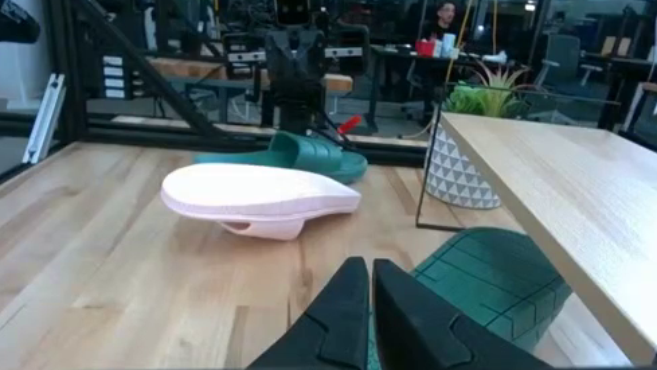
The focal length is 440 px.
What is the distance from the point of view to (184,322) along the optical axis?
0.35 meters

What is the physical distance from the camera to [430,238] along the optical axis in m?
0.53

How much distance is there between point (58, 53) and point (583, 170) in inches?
29.01

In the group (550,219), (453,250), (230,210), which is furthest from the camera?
(230,210)

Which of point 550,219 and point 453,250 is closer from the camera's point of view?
point 550,219

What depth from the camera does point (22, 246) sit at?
1.398 feet

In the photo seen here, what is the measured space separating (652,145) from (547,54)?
191.3 cm

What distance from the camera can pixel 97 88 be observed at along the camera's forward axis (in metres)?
0.75

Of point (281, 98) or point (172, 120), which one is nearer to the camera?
point (281, 98)

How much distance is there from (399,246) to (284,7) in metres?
0.33

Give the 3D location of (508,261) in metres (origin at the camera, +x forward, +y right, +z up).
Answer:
(0.359, 0.150, -0.064)

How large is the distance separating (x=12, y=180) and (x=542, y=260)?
623 mm

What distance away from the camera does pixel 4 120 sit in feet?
2.47

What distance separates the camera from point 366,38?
1.886 feet

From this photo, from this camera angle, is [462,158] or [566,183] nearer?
[566,183]

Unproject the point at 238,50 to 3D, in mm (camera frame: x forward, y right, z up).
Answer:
(562, -114, 170)

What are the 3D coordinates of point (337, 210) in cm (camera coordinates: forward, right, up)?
(52.9, 1.1, -3.1)

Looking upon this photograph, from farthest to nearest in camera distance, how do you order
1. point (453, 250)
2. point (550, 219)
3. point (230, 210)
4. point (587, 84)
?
point (587, 84), point (230, 210), point (453, 250), point (550, 219)

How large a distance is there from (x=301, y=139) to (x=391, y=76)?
4.22 metres

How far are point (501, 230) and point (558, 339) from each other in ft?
0.35

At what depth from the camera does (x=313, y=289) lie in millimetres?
407

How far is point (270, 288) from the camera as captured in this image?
40.1cm

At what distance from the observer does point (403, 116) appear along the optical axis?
4.81 metres
